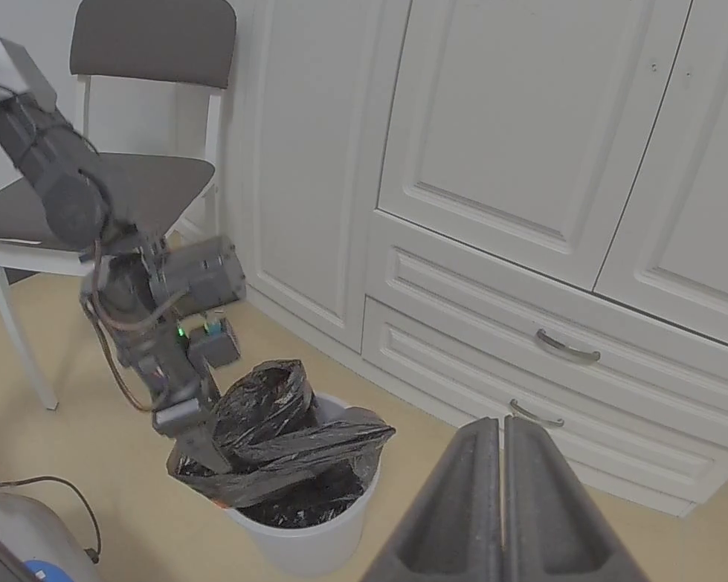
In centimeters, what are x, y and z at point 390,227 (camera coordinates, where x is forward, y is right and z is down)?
(68.4, 4.5, -11.2)

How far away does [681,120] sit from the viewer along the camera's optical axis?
1.085ft

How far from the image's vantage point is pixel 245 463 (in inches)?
17.70

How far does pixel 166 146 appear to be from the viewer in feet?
3.705

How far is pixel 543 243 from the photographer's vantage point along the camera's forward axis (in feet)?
1.722

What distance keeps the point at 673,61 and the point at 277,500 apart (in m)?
0.770

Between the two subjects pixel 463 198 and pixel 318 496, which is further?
pixel 463 198

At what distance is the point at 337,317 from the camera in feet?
2.974

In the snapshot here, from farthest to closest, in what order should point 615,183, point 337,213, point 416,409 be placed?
1. point 416,409
2. point 337,213
3. point 615,183

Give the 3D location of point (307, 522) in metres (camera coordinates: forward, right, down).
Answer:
(0.513, -0.092, 0.312)

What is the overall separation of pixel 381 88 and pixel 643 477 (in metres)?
0.872

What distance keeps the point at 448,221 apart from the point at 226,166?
0.621m

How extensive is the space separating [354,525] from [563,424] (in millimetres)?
408

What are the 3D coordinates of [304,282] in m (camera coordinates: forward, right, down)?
(0.927, -0.138, -0.019)

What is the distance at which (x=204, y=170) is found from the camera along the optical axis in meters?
0.802

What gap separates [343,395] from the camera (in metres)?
0.915

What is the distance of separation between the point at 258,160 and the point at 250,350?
0.459 metres

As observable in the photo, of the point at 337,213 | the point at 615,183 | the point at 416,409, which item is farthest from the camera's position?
the point at 416,409

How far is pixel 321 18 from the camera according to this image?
60.7cm

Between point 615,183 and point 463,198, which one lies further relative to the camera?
point 463,198

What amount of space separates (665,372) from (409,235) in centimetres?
48.1

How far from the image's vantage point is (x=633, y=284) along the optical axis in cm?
46.2

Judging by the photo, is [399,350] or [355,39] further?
[399,350]
